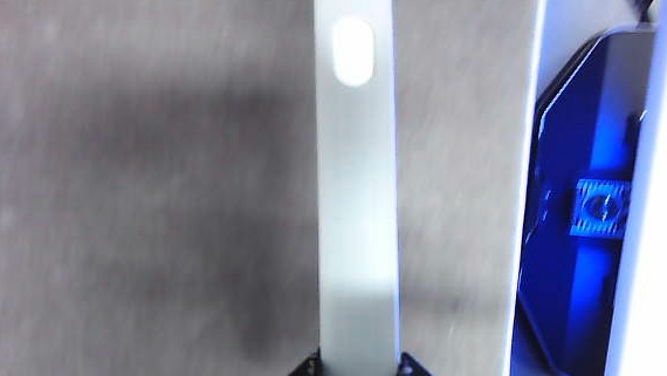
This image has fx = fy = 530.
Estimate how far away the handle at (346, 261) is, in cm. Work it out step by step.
Actual size ≈ 1.7 cm
Opposite edges: (318, 262), (397, 261)
Apparent size = √((397 - 318)² + (262 - 261)²) = 79 px
Distance from the camera = focal length · actual size / apparent size = 530 · 1.7 / 79 = 11.4 cm
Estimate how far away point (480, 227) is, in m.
0.217
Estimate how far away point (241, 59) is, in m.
0.234
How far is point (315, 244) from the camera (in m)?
0.232
